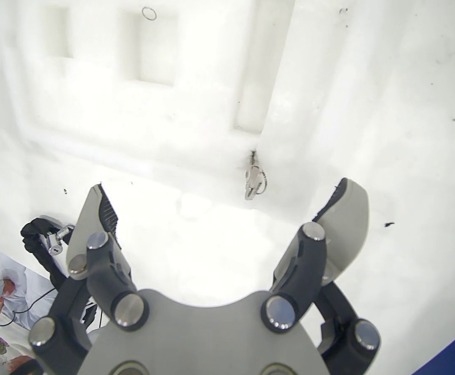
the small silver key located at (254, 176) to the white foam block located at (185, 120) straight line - 7 cm.
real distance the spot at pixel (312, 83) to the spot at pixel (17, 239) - 64 cm.
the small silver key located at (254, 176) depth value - 15 cm.
